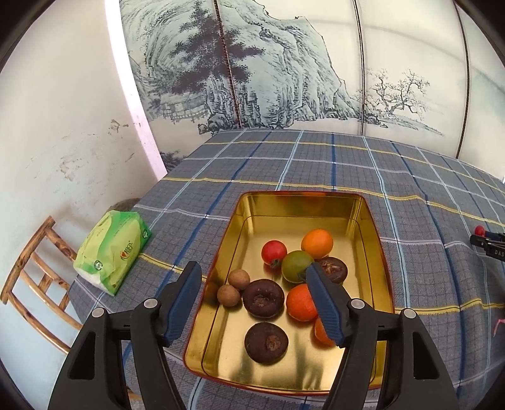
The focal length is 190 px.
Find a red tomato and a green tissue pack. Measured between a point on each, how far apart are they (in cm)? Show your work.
Red tomato: pixel (273, 251), depth ≈ 22.2 cm
Green tissue pack: pixel (112, 250), depth ≈ 22.6 cm
Difference across the image ≈ 23.1 cm
Depth difference = 22.6 − 22.2 = 0.4 cm
Total distance = √(difference across the image² + depth difference²) = √(23.1² + 0.4²) = 23.1 cm
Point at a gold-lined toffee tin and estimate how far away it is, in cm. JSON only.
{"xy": [369, 226], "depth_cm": 21.0}
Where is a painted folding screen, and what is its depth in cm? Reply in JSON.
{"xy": [284, 69], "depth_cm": 54.8}
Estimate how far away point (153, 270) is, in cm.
25.3
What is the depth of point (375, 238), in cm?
18.7
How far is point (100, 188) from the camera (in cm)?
70.3
